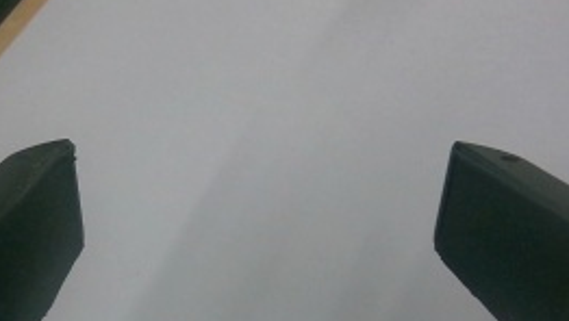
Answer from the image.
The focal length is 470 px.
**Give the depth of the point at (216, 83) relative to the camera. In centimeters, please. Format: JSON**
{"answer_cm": 25.5}

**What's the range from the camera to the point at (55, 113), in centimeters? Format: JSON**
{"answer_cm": 28.3}

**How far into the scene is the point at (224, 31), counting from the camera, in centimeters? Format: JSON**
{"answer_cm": 27.5}

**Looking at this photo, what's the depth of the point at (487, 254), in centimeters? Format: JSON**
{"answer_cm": 9.2}

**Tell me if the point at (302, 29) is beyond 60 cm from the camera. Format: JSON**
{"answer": false}

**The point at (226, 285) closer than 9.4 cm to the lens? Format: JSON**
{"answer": false}

